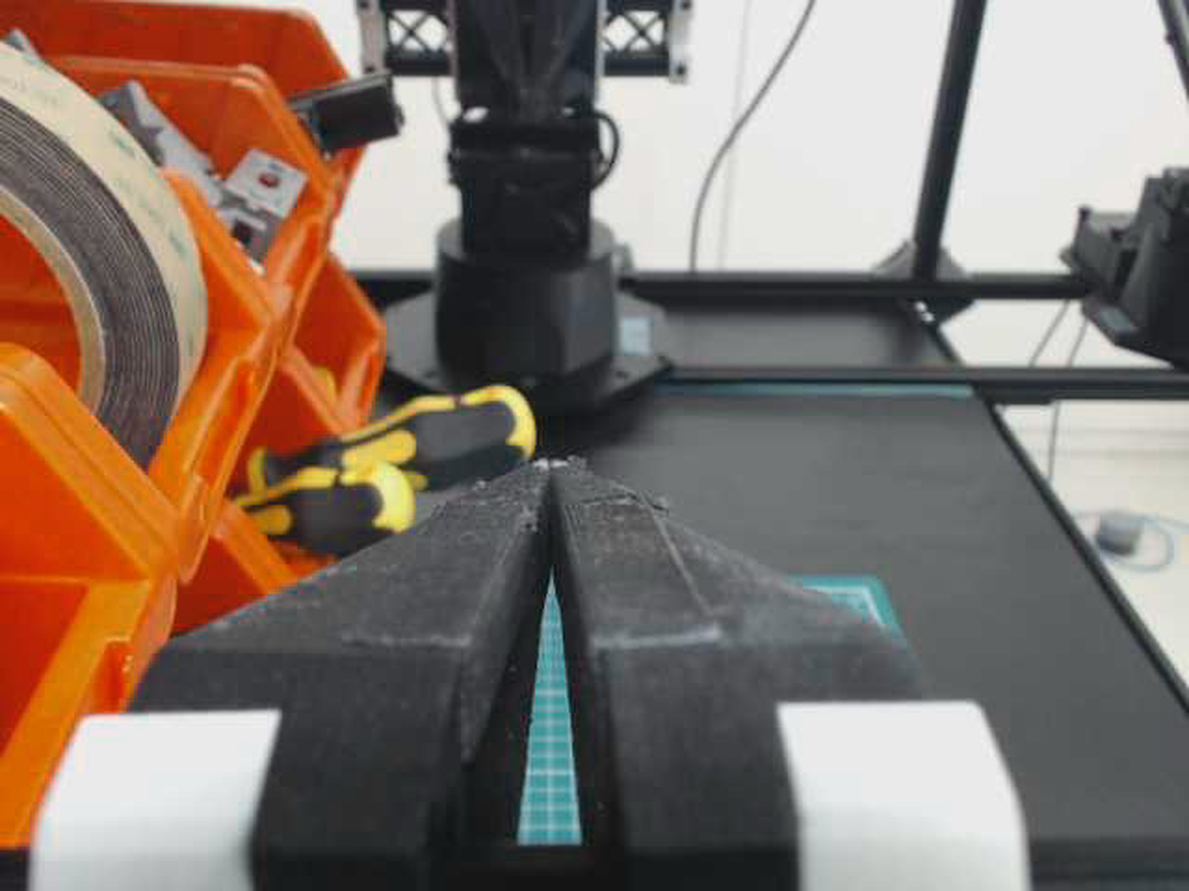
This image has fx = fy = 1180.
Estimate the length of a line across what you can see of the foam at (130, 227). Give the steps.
True size: about 3.3 cm
Edges: (46, 265), (179, 206)
Apparent size = sqrt((179 - 46)^2 + (265 - 206)^2) = 145 px
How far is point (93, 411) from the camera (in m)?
0.26
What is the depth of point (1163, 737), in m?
0.09
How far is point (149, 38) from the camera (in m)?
0.48
